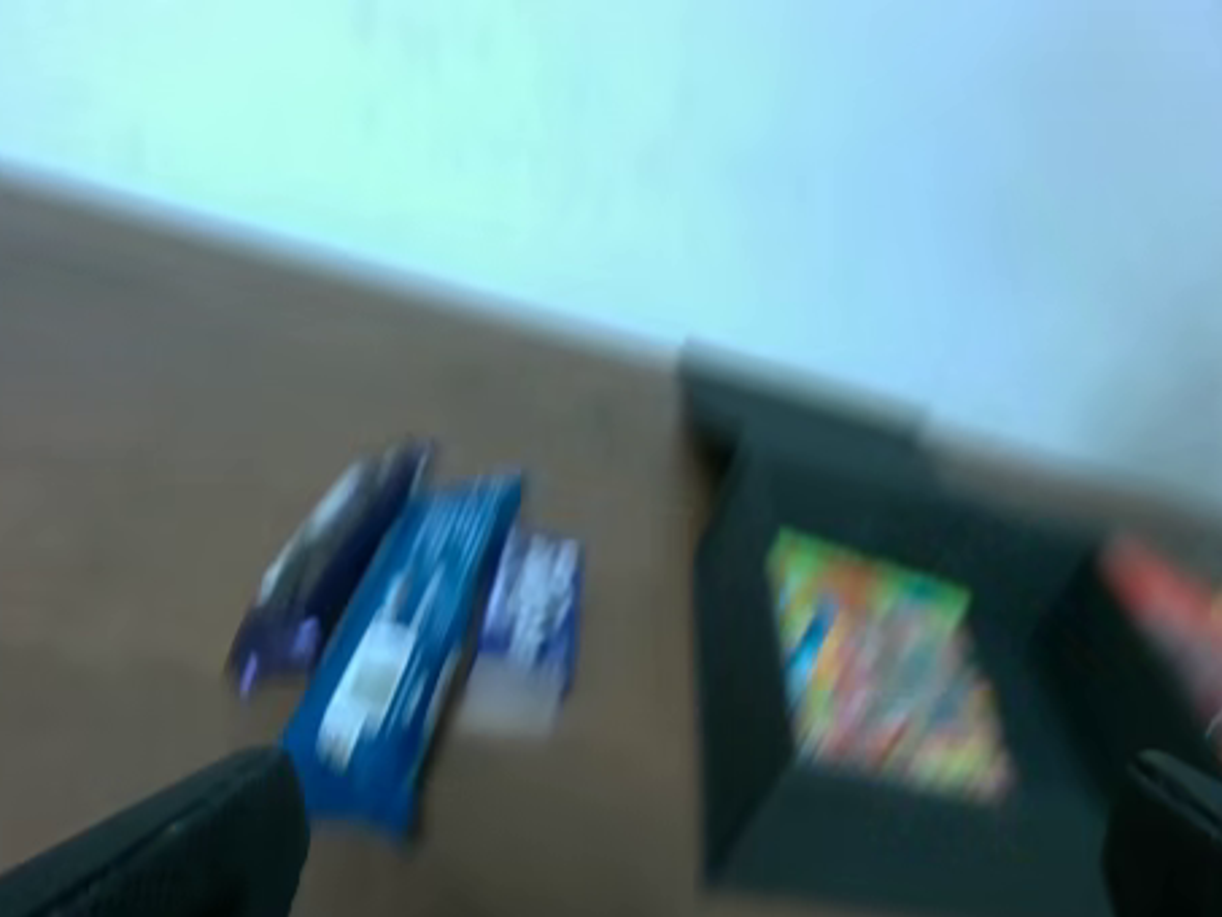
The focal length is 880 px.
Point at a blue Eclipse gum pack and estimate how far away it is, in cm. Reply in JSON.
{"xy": [365, 716], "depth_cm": 28.7}
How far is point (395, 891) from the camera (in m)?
0.265
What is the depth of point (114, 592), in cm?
31.5
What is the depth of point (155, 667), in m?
0.296
